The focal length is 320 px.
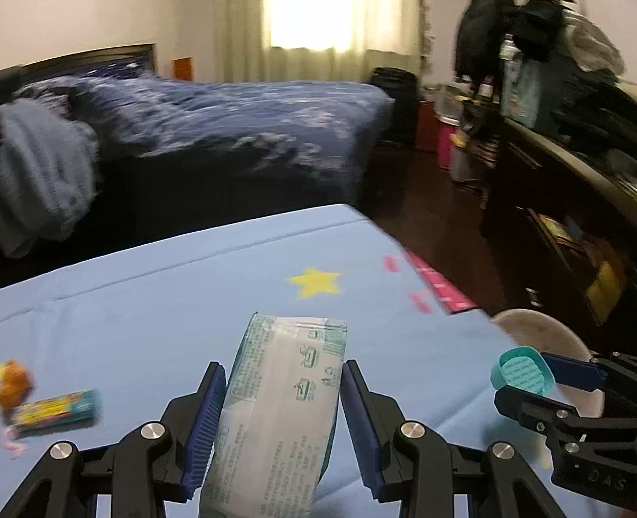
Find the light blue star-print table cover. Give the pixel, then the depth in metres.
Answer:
(129,305), 0.256 metres

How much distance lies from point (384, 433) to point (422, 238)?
1426 millimetres

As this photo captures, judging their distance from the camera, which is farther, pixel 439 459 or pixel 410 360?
pixel 410 360

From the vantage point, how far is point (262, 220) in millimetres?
403

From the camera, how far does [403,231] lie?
4.773 ft

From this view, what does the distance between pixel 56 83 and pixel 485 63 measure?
182.2cm

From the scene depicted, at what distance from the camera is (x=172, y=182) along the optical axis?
67.3 cm

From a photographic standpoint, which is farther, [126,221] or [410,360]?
[126,221]

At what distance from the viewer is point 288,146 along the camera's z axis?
60.5 centimetres

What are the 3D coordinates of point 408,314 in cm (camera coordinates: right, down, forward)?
(8.1, 4.8, 27.4)

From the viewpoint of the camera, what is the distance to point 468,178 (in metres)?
2.024

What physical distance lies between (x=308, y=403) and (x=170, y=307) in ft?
0.664

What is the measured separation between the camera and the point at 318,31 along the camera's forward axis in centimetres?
253.5

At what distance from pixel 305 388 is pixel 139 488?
0.227 ft

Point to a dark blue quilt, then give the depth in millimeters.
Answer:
[233,122], 662 millimeters

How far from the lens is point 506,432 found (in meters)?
0.175

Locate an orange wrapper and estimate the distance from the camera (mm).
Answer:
(12, 380), 144 mm

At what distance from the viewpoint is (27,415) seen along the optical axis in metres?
0.133

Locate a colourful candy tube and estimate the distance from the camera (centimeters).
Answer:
(60, 411), 14.5 centimeters

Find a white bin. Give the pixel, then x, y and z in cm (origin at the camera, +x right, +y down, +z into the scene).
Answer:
(540, 331), at (35.6, 10.2, 40.7)

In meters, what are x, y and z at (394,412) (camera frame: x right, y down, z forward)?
(0.024, 0.045, 0.086)
